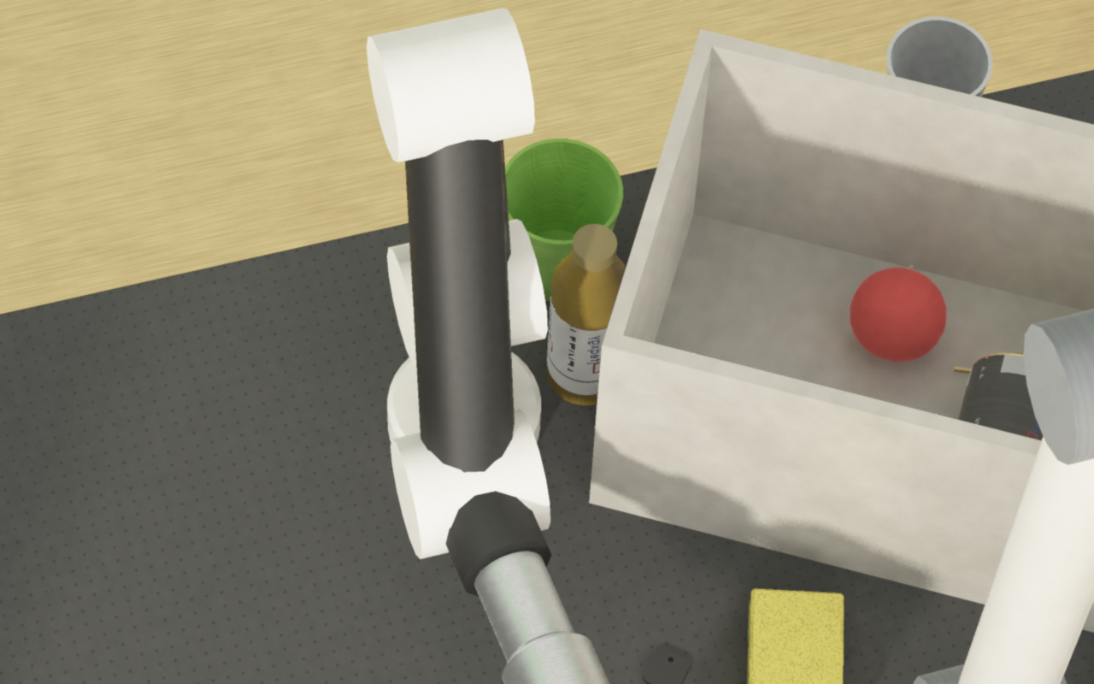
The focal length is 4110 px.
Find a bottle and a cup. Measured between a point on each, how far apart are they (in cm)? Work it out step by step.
Bottle: pixel (582, 313), depth ≈ 280.1 cm
Cup: pixel (561, 197), depth ≈ 294.6 cm
Offset across the image ≈ 8.6 cm
Depth offset = 294.6 − 280.1 = 14.5 cm
Total distance = √(offset across the image² + depth offset²) = √(8.6² + 14.5²) = 16.9 cm
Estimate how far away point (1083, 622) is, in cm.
249.8
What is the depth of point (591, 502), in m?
2.868
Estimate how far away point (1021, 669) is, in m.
2.529
